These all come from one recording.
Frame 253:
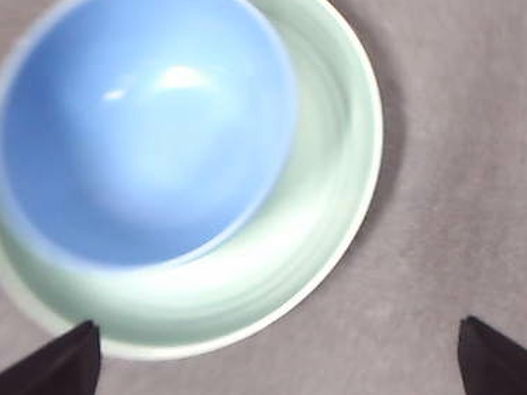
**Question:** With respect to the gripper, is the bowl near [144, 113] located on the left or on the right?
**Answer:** left

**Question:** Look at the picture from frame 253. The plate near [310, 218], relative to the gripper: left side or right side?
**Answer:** right

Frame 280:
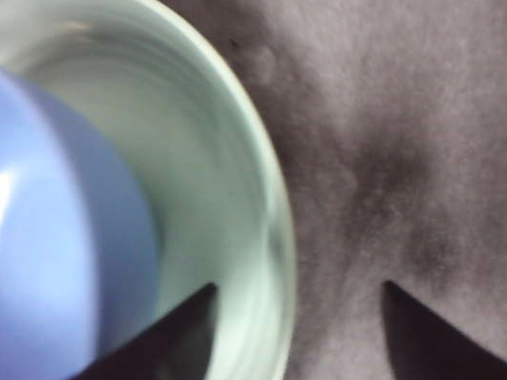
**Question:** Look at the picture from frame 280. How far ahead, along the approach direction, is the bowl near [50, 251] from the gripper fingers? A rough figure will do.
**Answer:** about 50 mm

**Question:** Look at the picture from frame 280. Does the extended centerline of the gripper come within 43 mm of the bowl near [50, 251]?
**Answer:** no

